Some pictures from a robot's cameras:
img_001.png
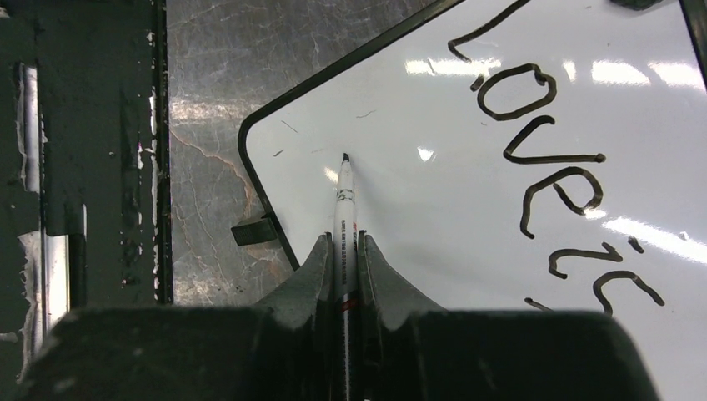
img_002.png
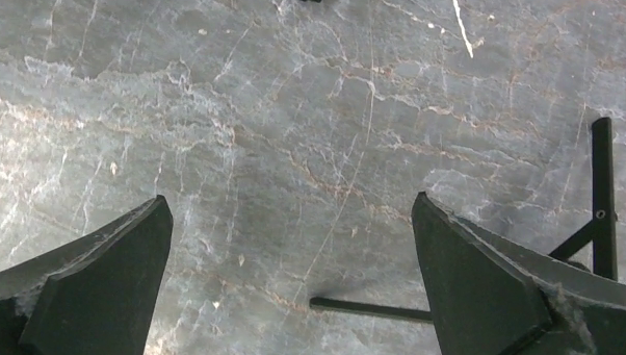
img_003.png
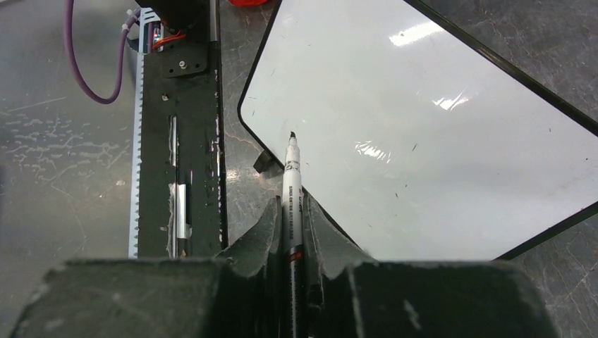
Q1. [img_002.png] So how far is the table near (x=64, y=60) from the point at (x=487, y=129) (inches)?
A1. 8.2 inches.

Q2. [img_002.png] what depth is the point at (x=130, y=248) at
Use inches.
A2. 4.2 inches.

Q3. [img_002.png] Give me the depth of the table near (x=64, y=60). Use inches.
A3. 7.5 inches.

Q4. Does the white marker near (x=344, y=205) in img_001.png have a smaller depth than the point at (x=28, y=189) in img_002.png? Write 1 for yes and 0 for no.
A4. 1

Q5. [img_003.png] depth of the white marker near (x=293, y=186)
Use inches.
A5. 6.0 inches.

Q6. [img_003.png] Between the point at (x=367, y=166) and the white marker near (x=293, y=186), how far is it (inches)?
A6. 5.6 inches.

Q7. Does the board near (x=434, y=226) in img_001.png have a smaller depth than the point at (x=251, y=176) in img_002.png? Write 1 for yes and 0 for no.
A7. 1

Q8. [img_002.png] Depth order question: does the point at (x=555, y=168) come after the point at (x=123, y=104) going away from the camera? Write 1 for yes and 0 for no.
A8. 1

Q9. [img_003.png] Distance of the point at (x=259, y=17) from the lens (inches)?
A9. 17.3 inches.

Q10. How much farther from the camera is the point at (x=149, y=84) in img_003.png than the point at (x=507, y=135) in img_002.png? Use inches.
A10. 7.8 inches.

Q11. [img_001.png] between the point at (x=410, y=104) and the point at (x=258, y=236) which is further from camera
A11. The point at (x=258, y=236).

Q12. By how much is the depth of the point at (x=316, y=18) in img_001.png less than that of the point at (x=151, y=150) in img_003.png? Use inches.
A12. 6.5 inches.

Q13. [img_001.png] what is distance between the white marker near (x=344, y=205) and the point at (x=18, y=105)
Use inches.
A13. 7.8 inches.

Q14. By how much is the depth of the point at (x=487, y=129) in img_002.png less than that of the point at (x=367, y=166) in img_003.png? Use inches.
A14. 1.5 inches.

